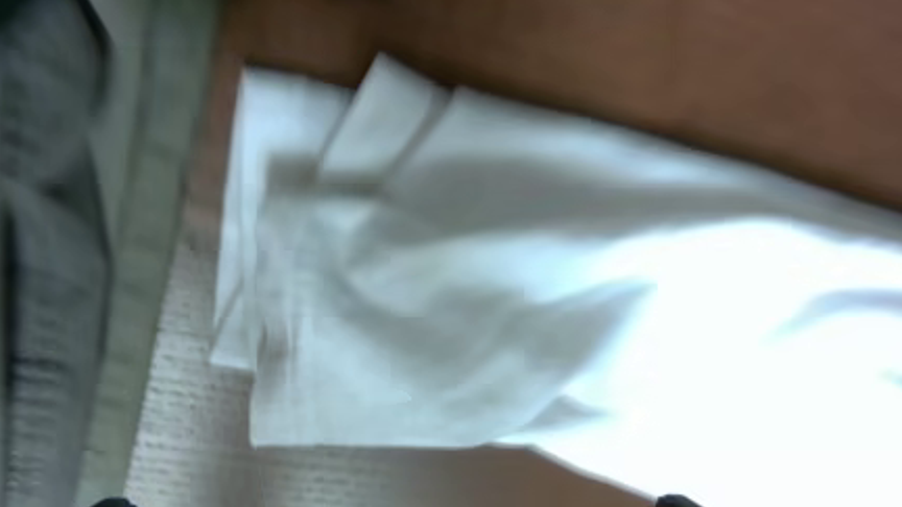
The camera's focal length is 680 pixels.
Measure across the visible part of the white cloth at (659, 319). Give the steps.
Physical size ≈ 13.6 cm
Opposite edges: (618, 483), (701, 156)
Size in the image = √((701 − 618)² + (483 − 156)²) = 337 px
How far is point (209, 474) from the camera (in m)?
0.245
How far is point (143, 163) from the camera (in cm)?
19.6
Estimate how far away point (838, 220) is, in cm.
26.0
